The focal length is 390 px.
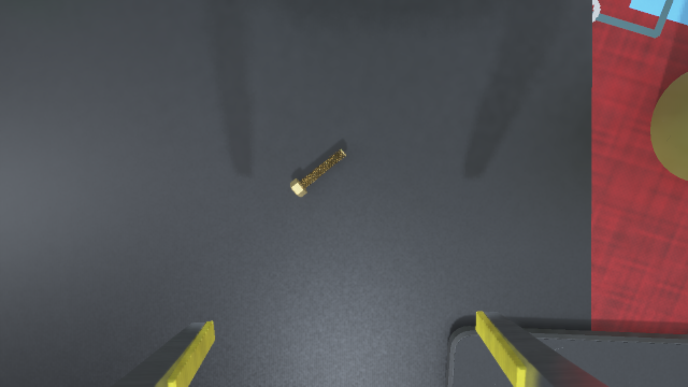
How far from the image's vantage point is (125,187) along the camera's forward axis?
0.198m

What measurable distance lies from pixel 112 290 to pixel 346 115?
0.155 meters

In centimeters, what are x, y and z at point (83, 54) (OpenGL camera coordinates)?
(-12.8, 6.8, -19.0)

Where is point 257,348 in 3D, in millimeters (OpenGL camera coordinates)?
(-46, -83, -207)

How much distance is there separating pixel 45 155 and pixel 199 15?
0.349 feet

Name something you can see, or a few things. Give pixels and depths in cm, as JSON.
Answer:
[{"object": "bolt", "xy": [315, 174], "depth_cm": 18.8}]

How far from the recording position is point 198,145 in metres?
0.194

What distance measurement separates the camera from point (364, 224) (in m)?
0.196

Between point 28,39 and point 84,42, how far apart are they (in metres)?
0.028

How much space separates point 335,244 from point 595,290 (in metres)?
0.134

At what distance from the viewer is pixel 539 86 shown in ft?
0.605

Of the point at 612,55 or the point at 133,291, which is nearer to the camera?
the point at 612,55

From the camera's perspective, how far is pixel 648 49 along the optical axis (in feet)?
0.594

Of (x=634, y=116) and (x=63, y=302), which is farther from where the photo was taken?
(x=63, y=302)

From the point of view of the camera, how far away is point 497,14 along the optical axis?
181 mm

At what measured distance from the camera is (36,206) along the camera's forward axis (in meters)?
0.201

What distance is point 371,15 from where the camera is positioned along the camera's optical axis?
0.599 ft
